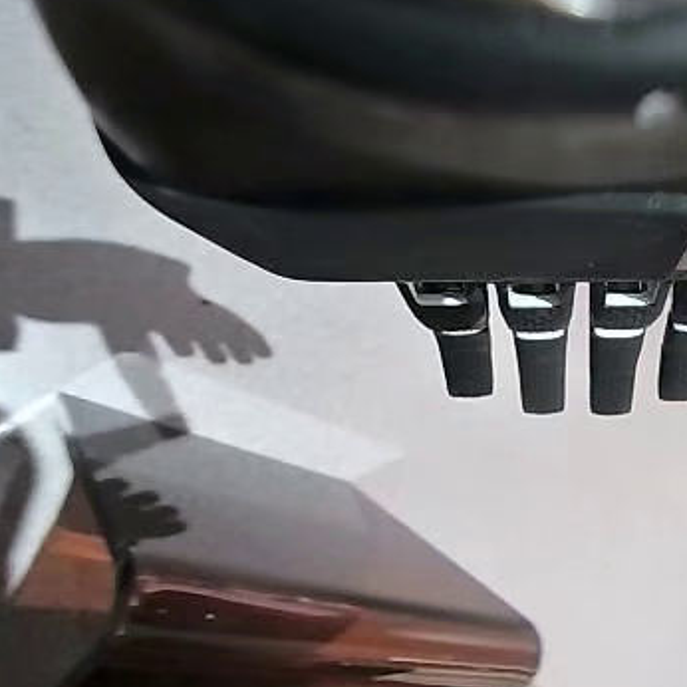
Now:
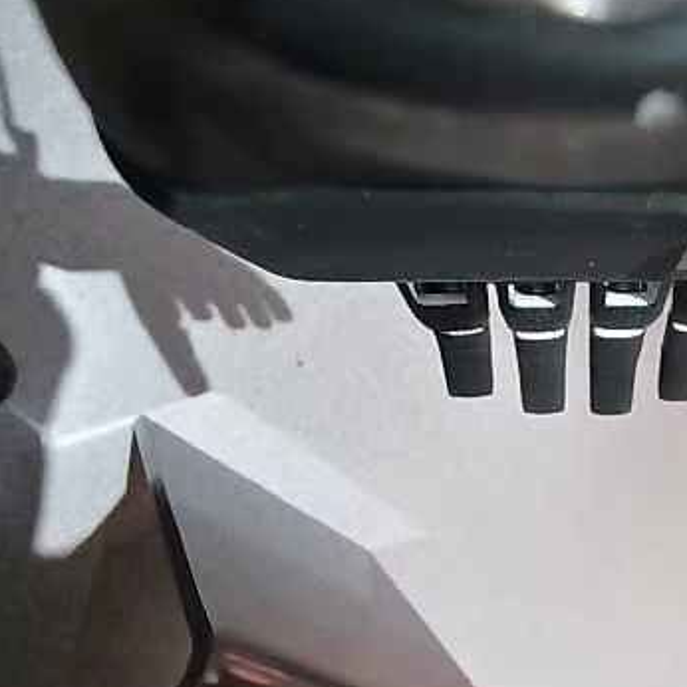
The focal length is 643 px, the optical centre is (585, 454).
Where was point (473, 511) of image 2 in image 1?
[446, 420]
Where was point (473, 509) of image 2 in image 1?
[445, 418]
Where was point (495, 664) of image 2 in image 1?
[512, 563]
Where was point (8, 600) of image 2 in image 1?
out of view
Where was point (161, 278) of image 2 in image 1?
[30, 244]
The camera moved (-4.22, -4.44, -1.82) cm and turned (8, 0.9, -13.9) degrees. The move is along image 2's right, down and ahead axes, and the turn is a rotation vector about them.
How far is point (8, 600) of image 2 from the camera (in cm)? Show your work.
Same point in image 1: out of view, so can't triangulate
Depth: about 48.4 cm
